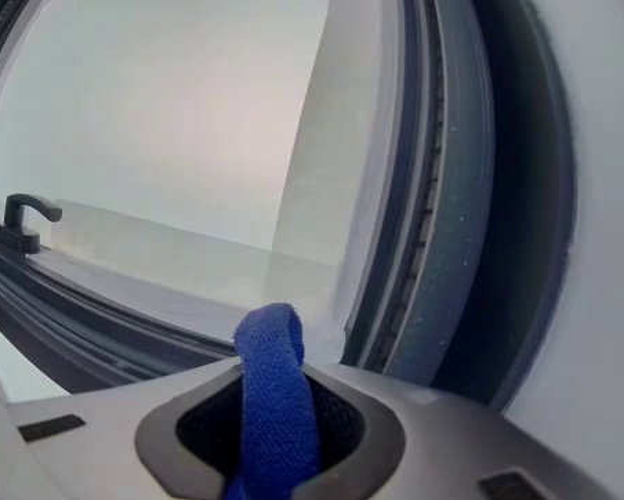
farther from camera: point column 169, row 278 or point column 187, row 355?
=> Farther: point column 169, row 278
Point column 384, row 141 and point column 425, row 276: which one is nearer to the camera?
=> Point column 425, row 276 sits closer.
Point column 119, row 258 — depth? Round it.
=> Close to 5 inches.
